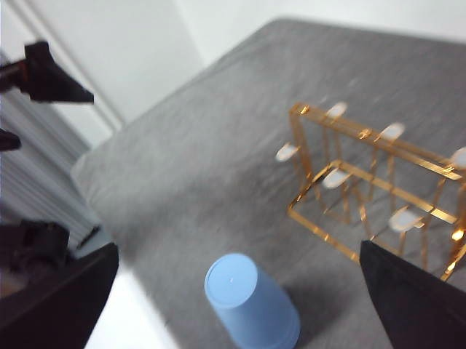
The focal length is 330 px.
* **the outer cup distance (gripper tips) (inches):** 9.8
